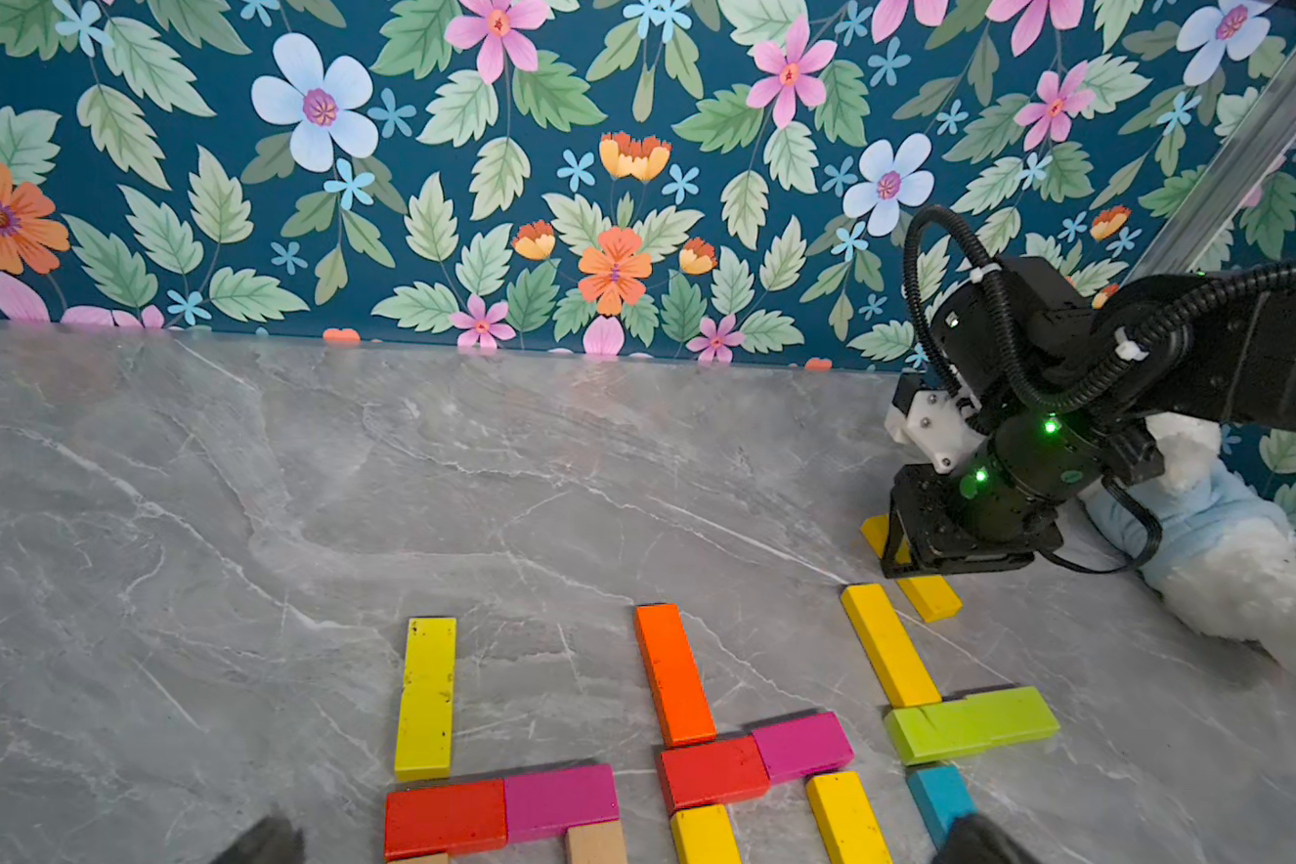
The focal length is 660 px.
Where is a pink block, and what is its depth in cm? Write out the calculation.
Pixel: (558, 799)
Edge pixels: (506, 810), (617, 795)
Span in pixels = √((617 − 506)² + (810 − 795)²) = 112 px
Physical span ≈ 6.0 cm
Distance = focal length × physical span ÷ span in pixels = 660 × 6.0 ÷ 112 = 35.4 cm
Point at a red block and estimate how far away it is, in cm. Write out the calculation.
Pixel: (441, 820)
Edge pixels: (385, 826), (505, 814)
Span in pixels = √((505 − 385)² + (826 − 814)²) = 121 px
Physical span ≈ 5.9 cm
Distance = focal length × physical span ÷ span in pixels = 660 × 5.9 ÷ 121 = 32.2 cm
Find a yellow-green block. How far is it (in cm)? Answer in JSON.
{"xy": [981, 722], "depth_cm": 43.5}
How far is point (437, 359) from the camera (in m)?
0.610
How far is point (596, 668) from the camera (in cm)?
42.7
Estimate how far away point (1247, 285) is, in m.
0.277
